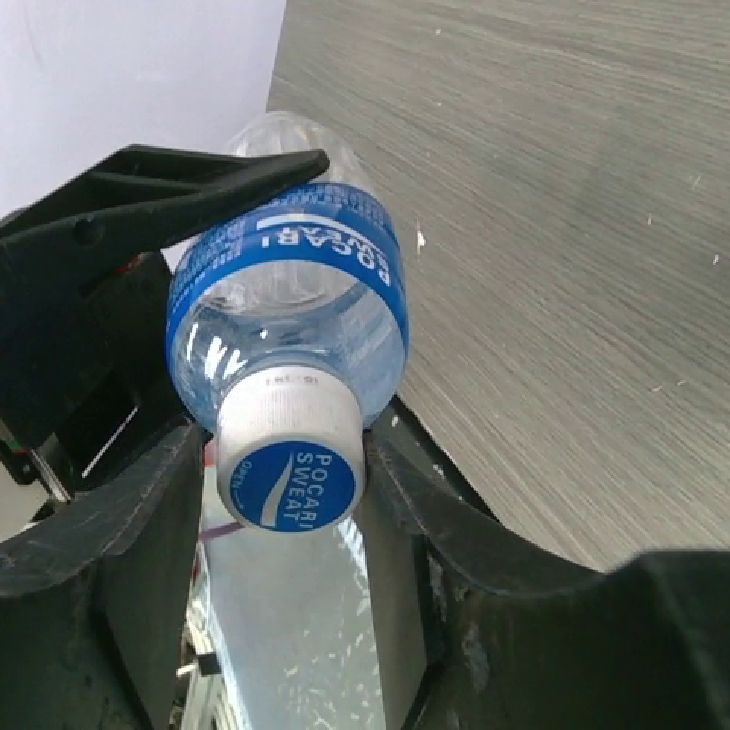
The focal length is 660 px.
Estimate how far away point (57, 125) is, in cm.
67.0
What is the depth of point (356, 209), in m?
0.183
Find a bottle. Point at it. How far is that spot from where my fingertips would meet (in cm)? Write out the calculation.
Where the fingertips would meet: at (277, 441), depth ≈ 14.9 cm
Bottle: at (285, 307), depth ≈ 15.8 cm
Ahead = object depth − fingertip depth = 15.8 − 14.9 = 0.9 cm
Right of the fingertips ≈ 0.2 cm
Down from the fingertips ≈ -3.1 cm
Distance = √(ahead² + right² + down²) = √(0.9² + 0.2² + (-3.1)²) = 3.2 cm
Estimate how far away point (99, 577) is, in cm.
6.8
